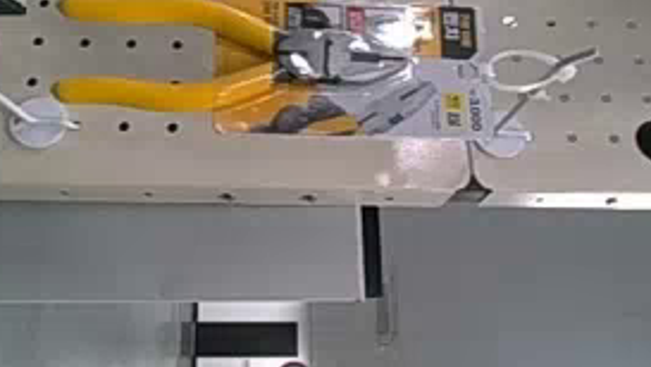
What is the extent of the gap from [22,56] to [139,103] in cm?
14.5

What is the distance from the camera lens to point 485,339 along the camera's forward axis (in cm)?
231.2

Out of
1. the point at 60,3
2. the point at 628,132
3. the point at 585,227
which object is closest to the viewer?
the point at 60,3

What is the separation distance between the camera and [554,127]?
34.8 centimetres

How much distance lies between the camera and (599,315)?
7.877ft

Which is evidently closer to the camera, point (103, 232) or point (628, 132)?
point (103, 232)

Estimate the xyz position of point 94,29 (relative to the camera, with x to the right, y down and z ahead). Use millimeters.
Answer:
(-148, -99, 322)

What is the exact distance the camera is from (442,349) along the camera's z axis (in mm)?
2289

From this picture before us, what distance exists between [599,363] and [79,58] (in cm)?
257.4

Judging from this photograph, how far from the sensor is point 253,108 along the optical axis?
23.8 cm

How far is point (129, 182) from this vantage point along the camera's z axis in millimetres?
293

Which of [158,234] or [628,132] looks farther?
[628,132]

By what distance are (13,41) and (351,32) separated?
0.22 m

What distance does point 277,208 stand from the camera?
33.1 centimetres

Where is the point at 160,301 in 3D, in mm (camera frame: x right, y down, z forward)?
(-101, 73, 306)

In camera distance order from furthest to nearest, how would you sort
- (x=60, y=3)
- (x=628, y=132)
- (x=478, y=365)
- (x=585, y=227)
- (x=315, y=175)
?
(x=585, y=227) > (x=478, y=365) > (x=628, y=132) > (x=315, y=175) > (x=60, y=3)

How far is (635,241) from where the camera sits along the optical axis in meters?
2.56

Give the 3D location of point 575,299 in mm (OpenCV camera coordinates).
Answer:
(1132, 531, 2416)

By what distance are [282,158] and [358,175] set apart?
0.155 feet

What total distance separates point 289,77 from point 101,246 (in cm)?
16.9

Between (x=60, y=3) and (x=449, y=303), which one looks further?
(x=449, y=303)

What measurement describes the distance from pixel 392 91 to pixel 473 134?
0.144 ft

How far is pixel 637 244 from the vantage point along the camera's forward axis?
2562 millimetres
